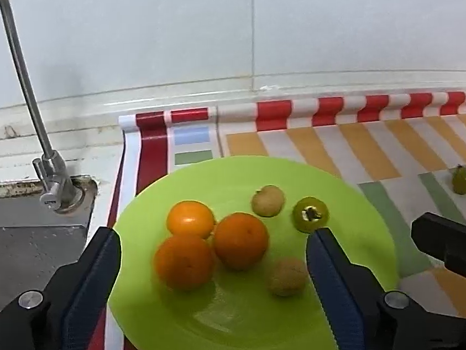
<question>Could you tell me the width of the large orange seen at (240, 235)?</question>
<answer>0.040 m</answer>
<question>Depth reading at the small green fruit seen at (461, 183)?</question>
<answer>0.284 m</answer>
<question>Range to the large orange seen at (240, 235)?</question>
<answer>0.229 m</answer>
